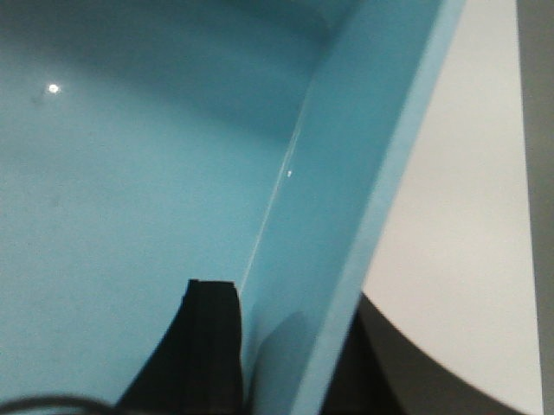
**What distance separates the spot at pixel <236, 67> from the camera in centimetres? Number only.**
16.9

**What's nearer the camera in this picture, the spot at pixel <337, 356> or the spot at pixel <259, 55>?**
spot at pixel <337, 356>

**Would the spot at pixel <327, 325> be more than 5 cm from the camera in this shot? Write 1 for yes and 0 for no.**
1

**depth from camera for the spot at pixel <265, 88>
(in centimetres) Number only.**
17.2

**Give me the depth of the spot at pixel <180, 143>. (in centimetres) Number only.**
16.6

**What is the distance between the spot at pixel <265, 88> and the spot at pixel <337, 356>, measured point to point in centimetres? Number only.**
12.2

